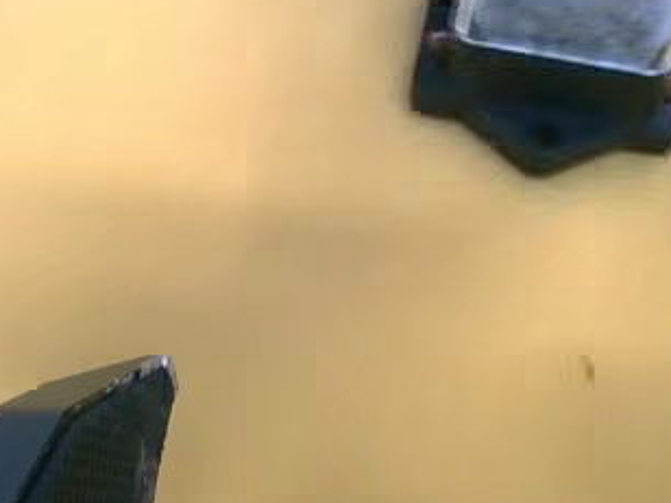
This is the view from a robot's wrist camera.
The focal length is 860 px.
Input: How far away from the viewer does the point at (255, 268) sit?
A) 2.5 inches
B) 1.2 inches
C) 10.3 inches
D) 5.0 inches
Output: D
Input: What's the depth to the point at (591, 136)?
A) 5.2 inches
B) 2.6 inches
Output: A
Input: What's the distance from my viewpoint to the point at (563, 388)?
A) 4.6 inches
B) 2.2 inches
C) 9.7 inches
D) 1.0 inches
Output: A
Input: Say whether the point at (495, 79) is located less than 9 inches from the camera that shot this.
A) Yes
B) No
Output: A
